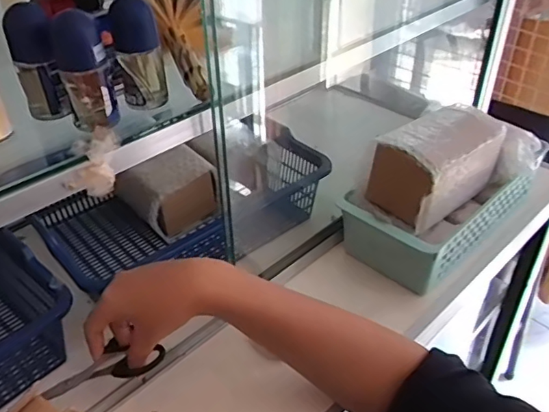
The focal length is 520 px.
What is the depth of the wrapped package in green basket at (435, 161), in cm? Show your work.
Opposite edges: (373, 204), (493, 118)
Real size: about 17.6 cm
Size in pixels = sqrt((493 - 373)^2 + (204 - 118)^2) = 148 px
Depth = focal length * real size / size in pixels = 520 * 17.6 / 148 = 61.8 cm
